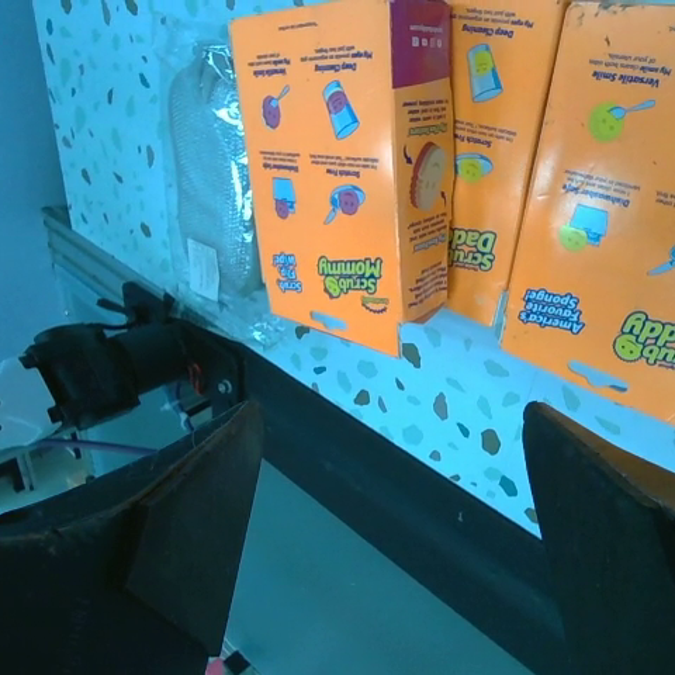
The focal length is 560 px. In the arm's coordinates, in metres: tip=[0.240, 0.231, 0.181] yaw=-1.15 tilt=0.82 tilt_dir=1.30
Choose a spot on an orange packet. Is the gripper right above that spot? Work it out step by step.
Orange packet: pixel (343, 80)
Where the gripper would land: (580, 300)
Error right in the picture ≈ -0.091 m
Error up in the picture ≈ 0.088 m
Picture right, in the arm's axes = (cos(yaw), sin(yaw)) = (cos(-1.15), sin(-1.15)) = (0.408, -0.913)
Picture up, in the arm's axes = (-sin(yaw), cos(yaw)) = (0.913, 0.408)
Move = error right × picture right + error up × picture up = -0.091 × (0.408, -0.913) + 0.088 × (0.913, 0.408) = (0.043, 0.119) m
Goal = tip + move = (0.240, 0.231) + (0.043, 0.119) = (0.283, 0.350) m
Distance to move = √(0.043² + 0.119²) = 0.127 m
Lined up (within 0.02 m)? 0.127 ≥ 0.02, so no
